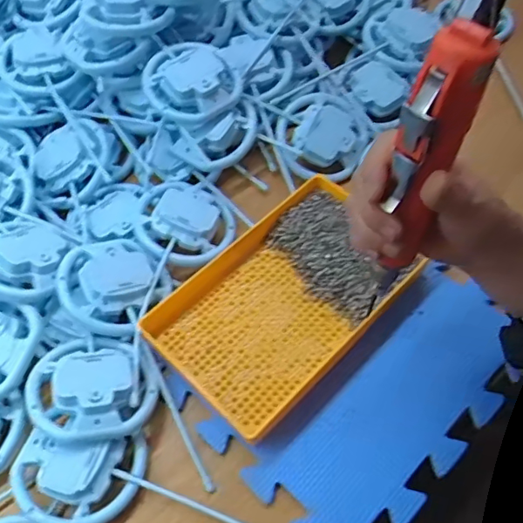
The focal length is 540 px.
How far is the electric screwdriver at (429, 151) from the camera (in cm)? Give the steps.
Edge pixels: (488, 29), (379, 293)
True size parallel to the image plane ≈ 17.8 cm
Size in pixels = √((488 - 379)² + (293 - 29)²) = 286 px
Distance from the camera = focal length · true size / size in pixels = 540 · 17.8 / 286 = 33.6 cm
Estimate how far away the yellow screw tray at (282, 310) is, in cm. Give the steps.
Edge pixels: (344, 190), (170, 364)
True size parallel to the image plane ≈ 23.3 cm
Size in pixels = √((344 - 170)² + (364 - 190)²) = 246 px
Distance from the camera = focal length · true size / size in pixels = 540 · 23.3 / 246 = 51.1 cm
